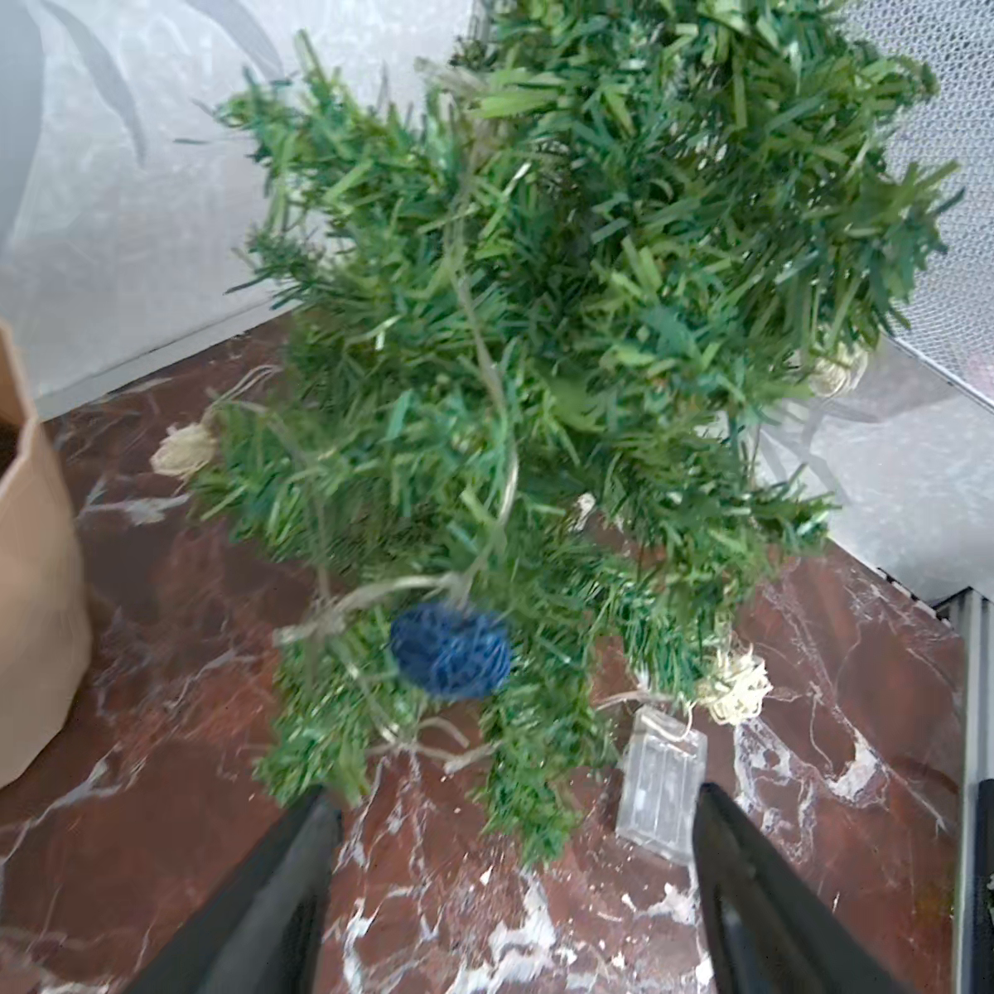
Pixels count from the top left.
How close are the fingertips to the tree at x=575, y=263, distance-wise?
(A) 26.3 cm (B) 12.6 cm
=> (B)
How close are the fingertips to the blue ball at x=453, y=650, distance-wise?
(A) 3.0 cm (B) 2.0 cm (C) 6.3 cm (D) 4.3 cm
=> (D)
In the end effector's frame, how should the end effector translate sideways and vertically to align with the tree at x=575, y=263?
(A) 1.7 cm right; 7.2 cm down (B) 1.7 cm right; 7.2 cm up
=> (B)
